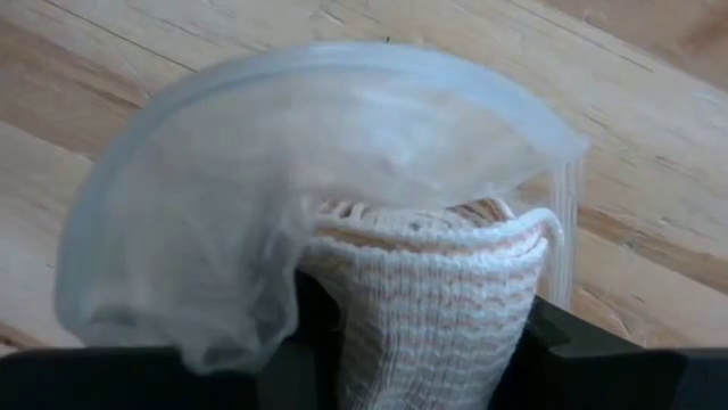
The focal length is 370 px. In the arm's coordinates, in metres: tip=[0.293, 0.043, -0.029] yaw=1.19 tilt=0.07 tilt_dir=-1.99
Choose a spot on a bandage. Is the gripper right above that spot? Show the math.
Bandage: at (438, 298)
Spot straight below the gripper: (405, 269)
Offset right in the picture ≈ 0.004 m
Offset up in the picture ≈ 0.019 m (as if seen from straight overhead; perspective puts the point's pixel below the landing spot)
Picture right, in the arm's axes = (cos(yaw), sin(yaw)) = (cos(1.19), sin(1.19)) = (0.372, 0.928)
Picture up, in the arm's axes = (-sin(yaw), cos(yaw)) = (-0.928, 0.372)
Move = offset right × picture right + offset up × picture up = 0.004 × (0.372, 0.928) + 0.019 × (-0.928, 0.372) = (-0.016, 0.011) m
New position = tip + move = (0.293, 0.043) + (-0.016, 0.011) = (0.277, 0.054) m
Distance to move = √((-0.016)² + 0.011²) = 0.019 m
Lined up (within 0.02 m)? 0.019 < 0.02, so yes
